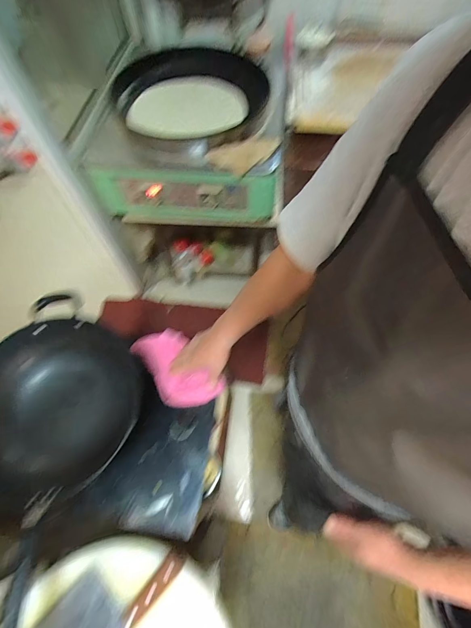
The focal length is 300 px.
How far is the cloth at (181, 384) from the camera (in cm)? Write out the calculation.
Edges: (158, 333), (203, 405)
Real span ≈ 20.3 cm
Span in the image = √((203 - 158)² + (405 - 333)²) = 85 px
Distance from the camera = focal length · real span / span in the image = 300 · 20.3 / 85 = 71.6 cm
